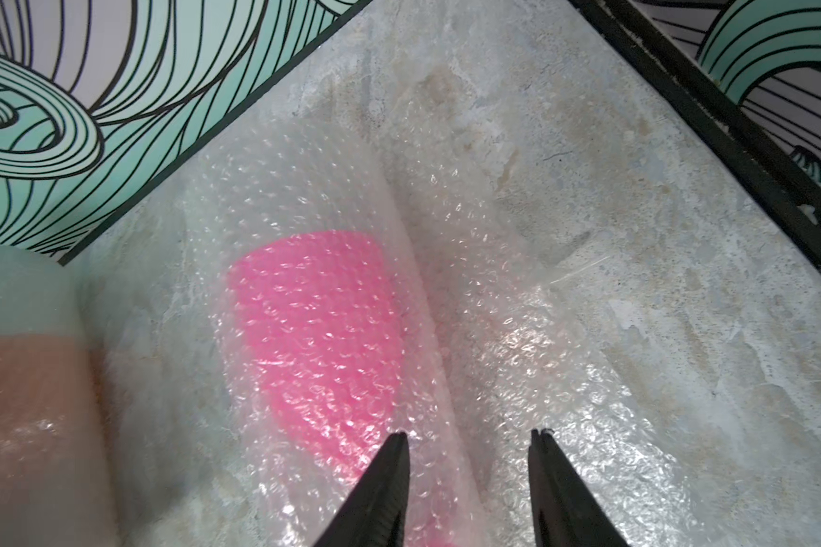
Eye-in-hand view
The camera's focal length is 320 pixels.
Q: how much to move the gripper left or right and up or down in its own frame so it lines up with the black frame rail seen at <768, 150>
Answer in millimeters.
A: right by 186 millimeters, up by 62 millimeters
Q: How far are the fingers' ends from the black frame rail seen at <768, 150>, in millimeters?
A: roughly 242 millimeters
